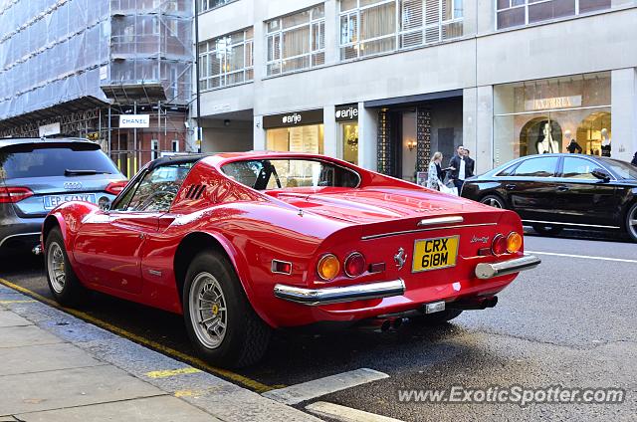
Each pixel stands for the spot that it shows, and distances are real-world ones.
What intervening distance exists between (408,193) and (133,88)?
3304cm

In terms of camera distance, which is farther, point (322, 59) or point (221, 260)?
point (322, 59)

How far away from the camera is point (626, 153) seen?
18.8m

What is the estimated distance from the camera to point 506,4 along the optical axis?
21.8m

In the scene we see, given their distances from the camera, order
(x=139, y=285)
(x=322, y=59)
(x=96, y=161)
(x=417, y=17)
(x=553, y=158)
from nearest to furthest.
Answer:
(x=139, y=285) → (x=96, y=161) → (x=553, y=158) → (x=417, y=17) → (x=322, y=59)

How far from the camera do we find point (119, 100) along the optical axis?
3697 centimetres

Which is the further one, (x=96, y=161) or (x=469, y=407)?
(x=96, y=161)

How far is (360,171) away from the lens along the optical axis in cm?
573

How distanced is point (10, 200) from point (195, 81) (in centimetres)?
3144

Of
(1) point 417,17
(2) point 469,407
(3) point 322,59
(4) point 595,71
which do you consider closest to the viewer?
(2) point 469,407

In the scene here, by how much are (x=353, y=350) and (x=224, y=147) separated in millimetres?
35476

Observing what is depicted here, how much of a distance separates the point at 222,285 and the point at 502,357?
193 centimetres

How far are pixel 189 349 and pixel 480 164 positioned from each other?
1895 centimetres

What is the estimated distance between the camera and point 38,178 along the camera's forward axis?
8.09 metres

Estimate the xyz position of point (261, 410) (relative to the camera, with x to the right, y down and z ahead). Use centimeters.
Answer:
(-29, 103, 353)

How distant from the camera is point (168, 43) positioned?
37812 millimetres

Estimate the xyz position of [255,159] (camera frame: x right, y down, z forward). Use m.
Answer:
(-0.48, -0.39, 5.18)

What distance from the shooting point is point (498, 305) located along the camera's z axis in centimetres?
617

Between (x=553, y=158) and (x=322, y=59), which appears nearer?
(x=553, y=158)

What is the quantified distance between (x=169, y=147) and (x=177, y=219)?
34782mm

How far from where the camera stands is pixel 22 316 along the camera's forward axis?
5.72 m

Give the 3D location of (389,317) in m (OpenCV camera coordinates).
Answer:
(0.42, 0.63, 4.02)

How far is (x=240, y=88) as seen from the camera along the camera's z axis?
34625mm
